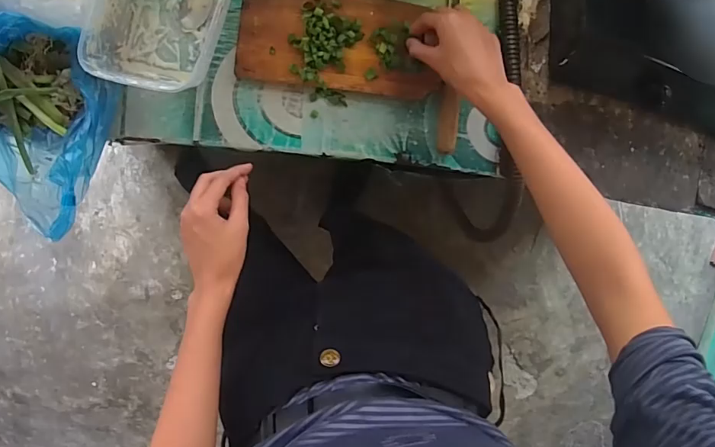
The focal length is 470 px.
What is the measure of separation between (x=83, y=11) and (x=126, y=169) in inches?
37.58

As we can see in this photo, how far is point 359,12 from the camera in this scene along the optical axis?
0.497 m

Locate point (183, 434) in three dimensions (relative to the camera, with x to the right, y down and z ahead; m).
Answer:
(-0.143, 0.179, 0.348)

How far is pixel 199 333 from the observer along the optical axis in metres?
0.405

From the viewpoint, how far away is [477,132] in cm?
55.9

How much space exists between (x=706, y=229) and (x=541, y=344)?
109.8 cm

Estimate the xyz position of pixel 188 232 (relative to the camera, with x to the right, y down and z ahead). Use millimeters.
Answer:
(-162, 8, 430)

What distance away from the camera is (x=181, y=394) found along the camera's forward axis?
0.373m

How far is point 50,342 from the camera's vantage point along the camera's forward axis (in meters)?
1.357

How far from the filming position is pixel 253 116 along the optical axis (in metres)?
0.514

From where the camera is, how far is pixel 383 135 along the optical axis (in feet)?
1.782

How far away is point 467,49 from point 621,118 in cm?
32.8

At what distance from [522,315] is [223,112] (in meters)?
1.399

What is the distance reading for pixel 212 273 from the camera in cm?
42.7

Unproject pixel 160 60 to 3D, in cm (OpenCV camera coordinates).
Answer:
(-22.0, -18.9, 47.9)

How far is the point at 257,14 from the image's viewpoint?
476 millimetres

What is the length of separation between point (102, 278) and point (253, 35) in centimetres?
114.0

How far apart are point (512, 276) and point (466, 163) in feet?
3.530
